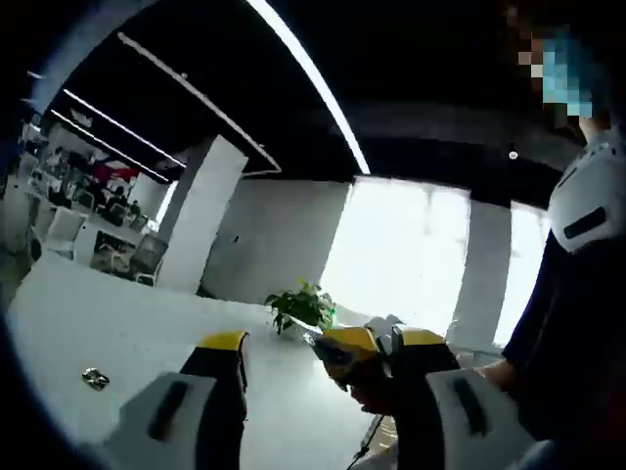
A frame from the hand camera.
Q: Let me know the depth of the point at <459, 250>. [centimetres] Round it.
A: Approximately 209 centimetres.
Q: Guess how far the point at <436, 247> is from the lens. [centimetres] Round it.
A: That's 224 centimetres.
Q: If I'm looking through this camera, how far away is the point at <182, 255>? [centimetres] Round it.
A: The camera is 247 centimetres from the point at <182, 255>.
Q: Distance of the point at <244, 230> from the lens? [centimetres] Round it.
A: About 355 centimetres from the camera.
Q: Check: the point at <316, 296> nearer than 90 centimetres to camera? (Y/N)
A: N
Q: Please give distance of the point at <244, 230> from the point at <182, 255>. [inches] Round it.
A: I get 51 inches.
